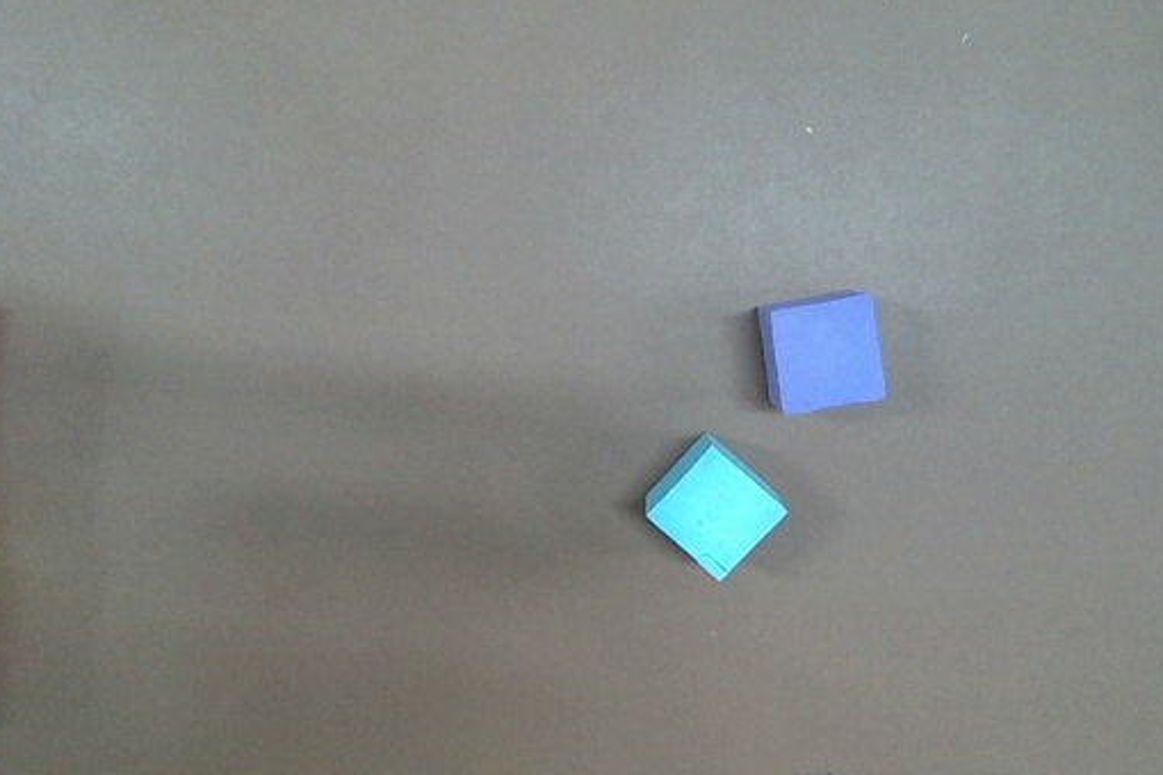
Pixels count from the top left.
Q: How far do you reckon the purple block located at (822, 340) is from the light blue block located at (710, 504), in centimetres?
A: Around 11cm
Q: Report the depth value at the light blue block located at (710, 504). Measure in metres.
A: Around 0.52m
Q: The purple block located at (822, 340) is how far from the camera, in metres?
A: Around 0.50m
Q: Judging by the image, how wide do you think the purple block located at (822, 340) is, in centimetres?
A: Around 6cm
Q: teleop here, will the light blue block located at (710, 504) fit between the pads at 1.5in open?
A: No
